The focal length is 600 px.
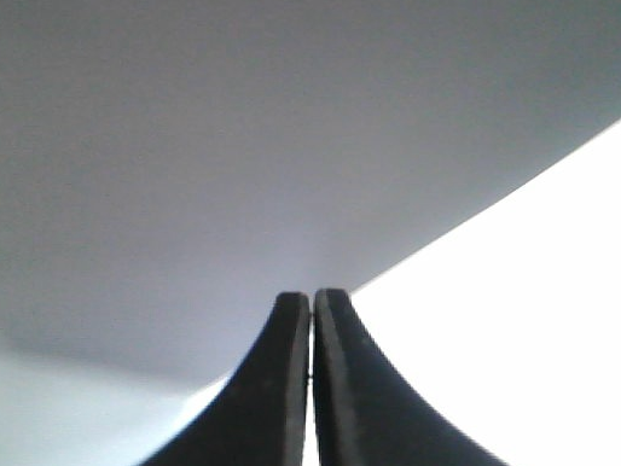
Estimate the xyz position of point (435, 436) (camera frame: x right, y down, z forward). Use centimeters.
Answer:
(1.5, 2.4, 7.2)

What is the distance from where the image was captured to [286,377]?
0.086 m

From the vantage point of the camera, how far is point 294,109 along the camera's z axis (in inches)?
14.61

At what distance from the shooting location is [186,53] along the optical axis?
12.26 inches

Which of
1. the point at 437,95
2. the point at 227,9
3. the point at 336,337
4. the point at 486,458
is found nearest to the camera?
the point at 486,458

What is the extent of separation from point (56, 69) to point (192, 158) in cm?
11.6

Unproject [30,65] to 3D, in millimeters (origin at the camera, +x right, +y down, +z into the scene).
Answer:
(-145, -87, 303)

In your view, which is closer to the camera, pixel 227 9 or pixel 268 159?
pixel 227 9

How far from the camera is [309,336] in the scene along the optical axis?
10.1cm

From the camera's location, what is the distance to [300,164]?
43.5 centimetres

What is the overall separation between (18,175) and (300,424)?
374 millimetres

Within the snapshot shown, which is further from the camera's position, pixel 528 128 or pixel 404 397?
pixel 528 128

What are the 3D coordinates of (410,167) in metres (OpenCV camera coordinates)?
(0.083, -0.055, 0.491)

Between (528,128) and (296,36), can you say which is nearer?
(296,36)

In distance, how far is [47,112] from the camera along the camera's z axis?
13.25 inches

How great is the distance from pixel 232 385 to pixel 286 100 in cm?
29.7

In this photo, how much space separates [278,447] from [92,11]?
26.3 cm

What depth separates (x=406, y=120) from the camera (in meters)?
0.418

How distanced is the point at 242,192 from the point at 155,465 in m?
0.395

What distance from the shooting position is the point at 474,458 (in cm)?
6.7

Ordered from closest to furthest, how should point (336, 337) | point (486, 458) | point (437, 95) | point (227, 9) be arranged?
point (486, 458)
point (336, 337)
point (227, 9)
point (437, 95)

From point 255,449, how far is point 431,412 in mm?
24

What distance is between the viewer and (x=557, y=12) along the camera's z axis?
13.62 inches
